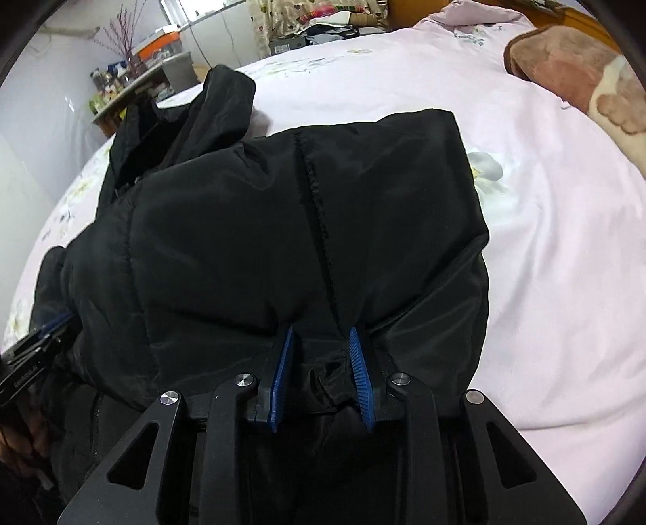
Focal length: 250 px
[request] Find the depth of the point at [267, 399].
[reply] 67 mm.
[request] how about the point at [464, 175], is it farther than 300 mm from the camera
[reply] No.
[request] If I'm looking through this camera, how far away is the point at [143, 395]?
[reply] 103 mm.
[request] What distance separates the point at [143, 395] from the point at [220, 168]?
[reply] 136 mm.
